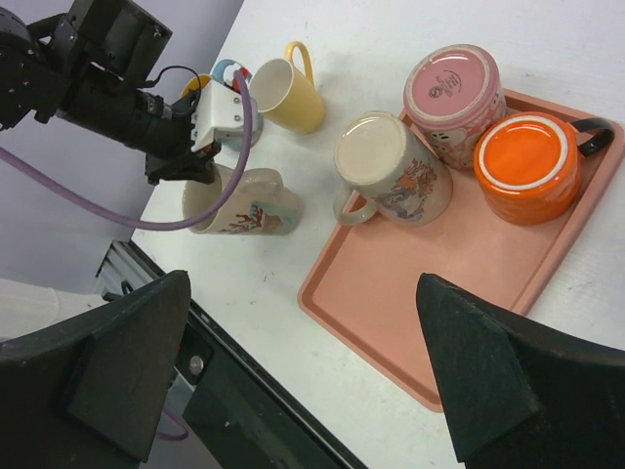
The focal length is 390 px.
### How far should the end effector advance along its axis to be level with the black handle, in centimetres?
21.5 centimetres

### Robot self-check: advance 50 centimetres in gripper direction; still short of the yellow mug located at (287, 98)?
no

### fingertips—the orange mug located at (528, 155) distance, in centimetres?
27.9 centimetres

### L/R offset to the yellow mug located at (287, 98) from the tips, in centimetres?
2.7 centimetres to the left

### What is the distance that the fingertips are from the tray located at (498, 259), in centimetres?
33.0 centimetres

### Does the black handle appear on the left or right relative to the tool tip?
right

